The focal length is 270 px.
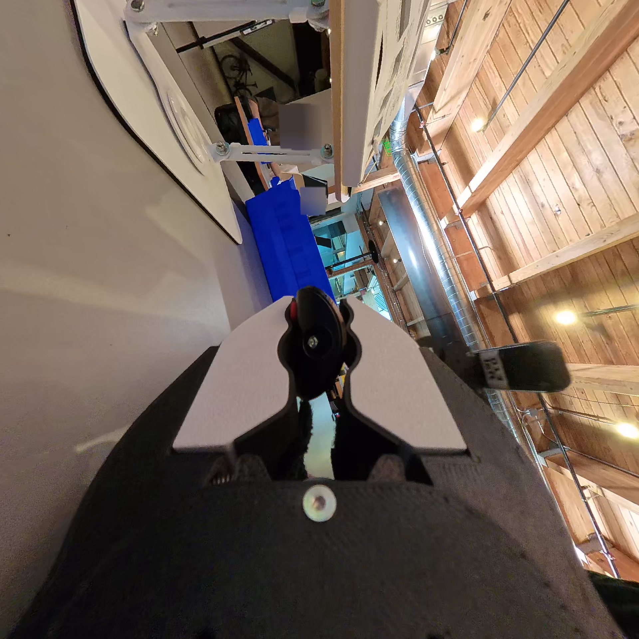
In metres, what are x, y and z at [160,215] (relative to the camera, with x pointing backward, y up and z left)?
(-0.176, 0.068, 0.104)

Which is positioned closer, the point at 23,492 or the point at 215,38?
the point at 23,492

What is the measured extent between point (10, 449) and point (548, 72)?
155.21 inches

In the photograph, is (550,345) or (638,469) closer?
(550,345)

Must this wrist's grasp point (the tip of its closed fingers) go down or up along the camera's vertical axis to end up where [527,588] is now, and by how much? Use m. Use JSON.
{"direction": "down", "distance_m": 0.050}

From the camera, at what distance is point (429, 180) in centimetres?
449.6

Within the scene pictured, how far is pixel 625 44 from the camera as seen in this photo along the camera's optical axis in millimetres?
1853

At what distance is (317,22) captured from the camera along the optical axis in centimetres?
19.0

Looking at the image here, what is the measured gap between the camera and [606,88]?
2079 mm

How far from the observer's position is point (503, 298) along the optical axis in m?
4.029

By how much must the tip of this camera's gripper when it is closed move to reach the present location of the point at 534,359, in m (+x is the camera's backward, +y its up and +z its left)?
(-0.090, -0.045, -0.186)

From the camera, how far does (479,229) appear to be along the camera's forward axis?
13.424ft

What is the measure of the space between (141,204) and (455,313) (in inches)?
171.00

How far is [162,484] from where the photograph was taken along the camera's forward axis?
56 millimetres

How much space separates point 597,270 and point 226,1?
11.985 ft

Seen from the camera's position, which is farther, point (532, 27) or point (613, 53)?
point (532, 27)

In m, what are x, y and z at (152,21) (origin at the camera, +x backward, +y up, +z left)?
(-0.199, 0.221, 0.124)

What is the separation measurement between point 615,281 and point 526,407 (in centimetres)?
224.0

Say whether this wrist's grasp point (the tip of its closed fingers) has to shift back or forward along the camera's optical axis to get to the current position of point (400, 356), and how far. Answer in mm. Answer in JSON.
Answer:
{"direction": "back", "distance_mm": 55}

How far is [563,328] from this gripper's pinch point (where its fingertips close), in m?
4.203

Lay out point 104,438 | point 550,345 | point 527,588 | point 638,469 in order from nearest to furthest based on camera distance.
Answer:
point 527,588, point 104,438, point 550,345, point 638,469

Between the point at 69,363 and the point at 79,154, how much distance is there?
99mm

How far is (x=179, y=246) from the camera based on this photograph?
18.9cm

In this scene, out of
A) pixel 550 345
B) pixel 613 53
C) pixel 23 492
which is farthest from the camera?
pixel 613 53

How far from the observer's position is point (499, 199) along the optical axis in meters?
3.513

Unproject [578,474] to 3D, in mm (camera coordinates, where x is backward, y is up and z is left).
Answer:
(-3186, -1841, -3083)

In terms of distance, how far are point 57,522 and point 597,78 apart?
3.580 m
